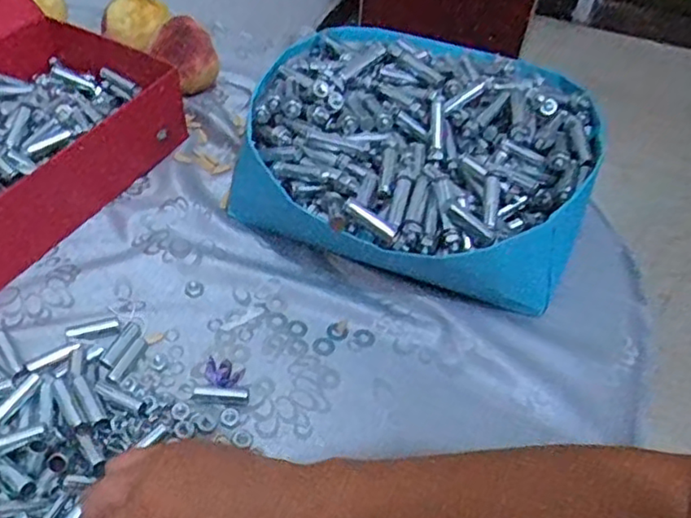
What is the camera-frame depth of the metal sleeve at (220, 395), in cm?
45.3
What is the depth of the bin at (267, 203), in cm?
54.2
